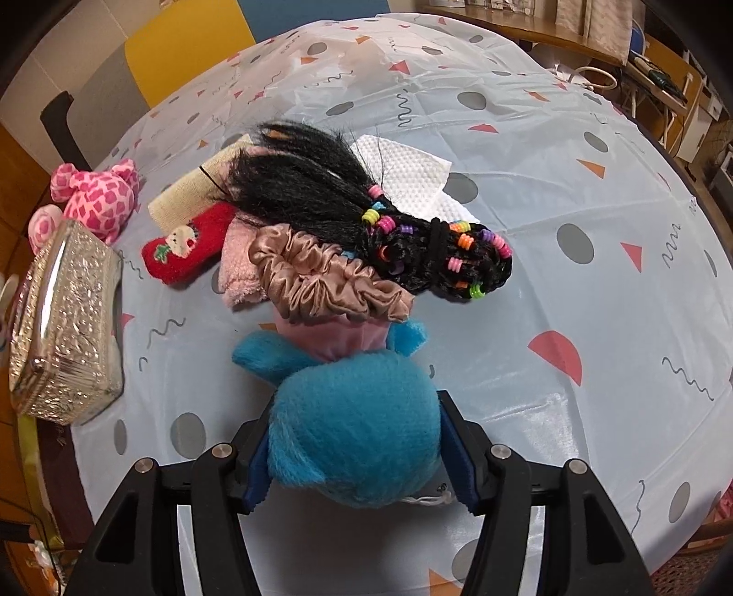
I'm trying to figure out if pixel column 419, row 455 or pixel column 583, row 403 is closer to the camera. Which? pixel column 419, row 455
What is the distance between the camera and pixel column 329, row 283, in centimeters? 10.8
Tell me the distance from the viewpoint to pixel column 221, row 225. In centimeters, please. 18.4
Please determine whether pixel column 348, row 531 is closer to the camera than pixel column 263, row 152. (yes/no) Yes
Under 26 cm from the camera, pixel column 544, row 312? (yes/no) Yes
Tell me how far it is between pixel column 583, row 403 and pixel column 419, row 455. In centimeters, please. 10.3
